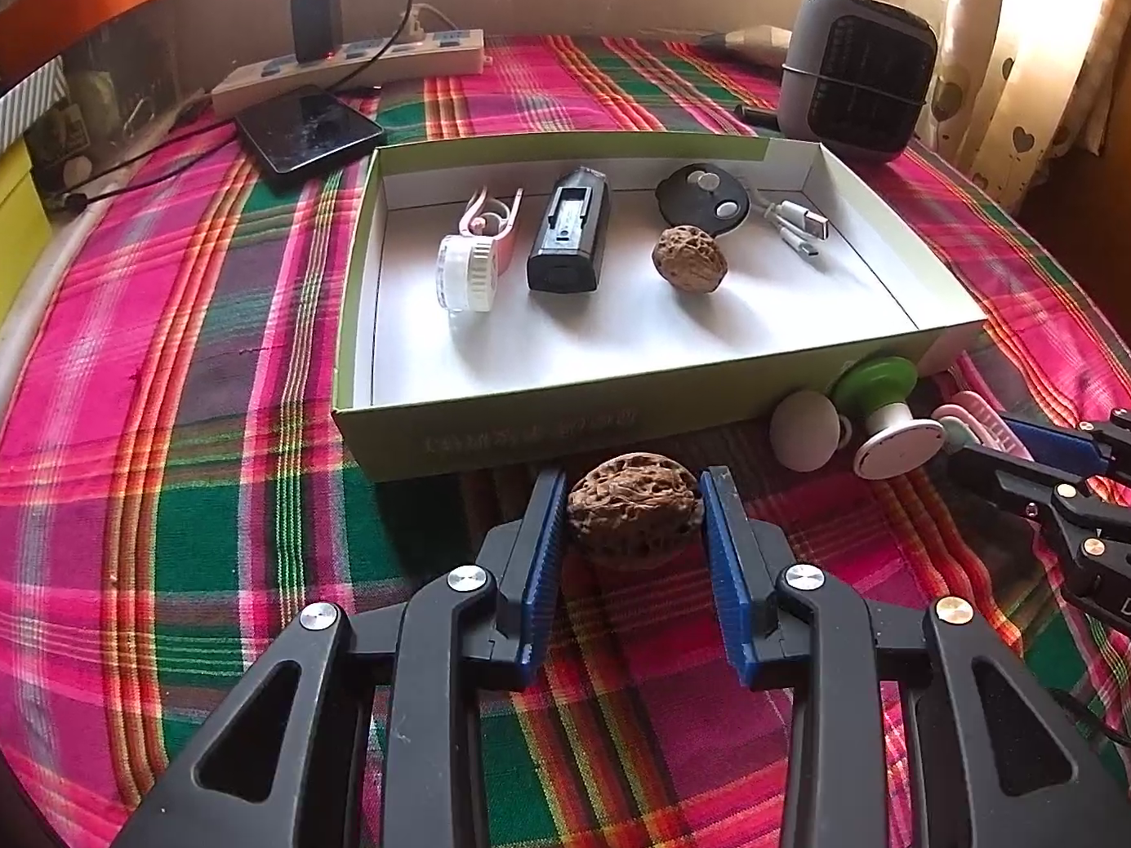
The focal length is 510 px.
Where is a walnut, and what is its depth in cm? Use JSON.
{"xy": [634, 512], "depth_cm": 10.6}
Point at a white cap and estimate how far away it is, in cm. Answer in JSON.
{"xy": [467, 262], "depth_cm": 16.1}
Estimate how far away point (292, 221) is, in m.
0.206
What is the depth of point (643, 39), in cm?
50.8
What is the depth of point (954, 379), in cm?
20.2
